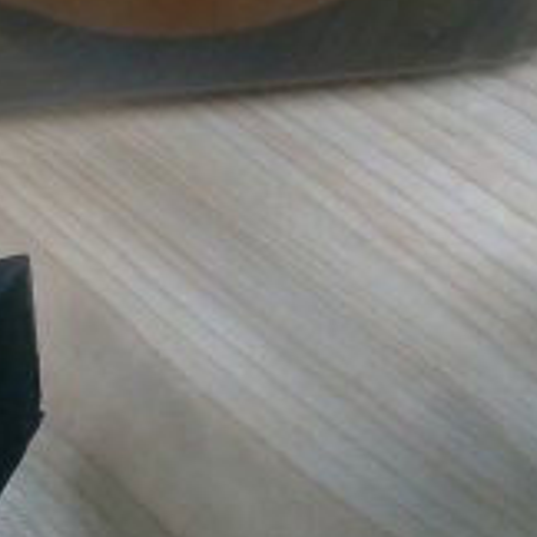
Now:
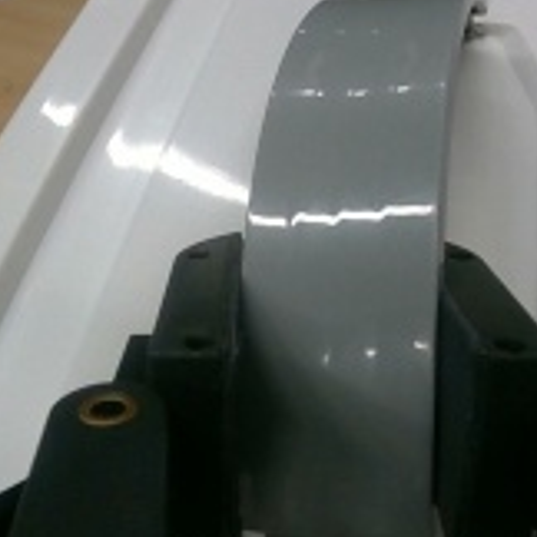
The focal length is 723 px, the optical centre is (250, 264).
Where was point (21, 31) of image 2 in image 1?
out of view
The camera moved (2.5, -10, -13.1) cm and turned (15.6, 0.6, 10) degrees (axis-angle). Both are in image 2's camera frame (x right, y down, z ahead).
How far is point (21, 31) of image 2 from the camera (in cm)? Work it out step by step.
Same point in image 1: out of view, so can't triangulate
Estimated depth ≈ 62.7 cm
